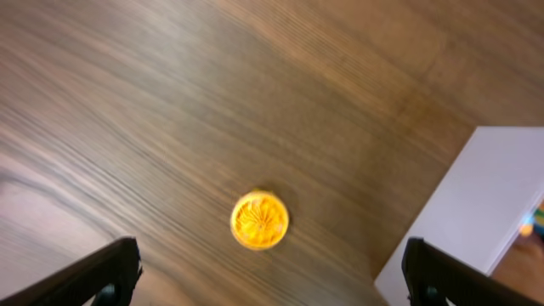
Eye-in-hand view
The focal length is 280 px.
<question>Verify: width of the yellow disc at (x=259, y=218) > 3.5 centimetres? Answer yes or no.</question>
<answer>yes</answer>
<question>How far from the camera would you say the yellow disc at (x=259, y=218) is?</question>
<answer>It's roughly 25 centimetres from the lens.</answer>
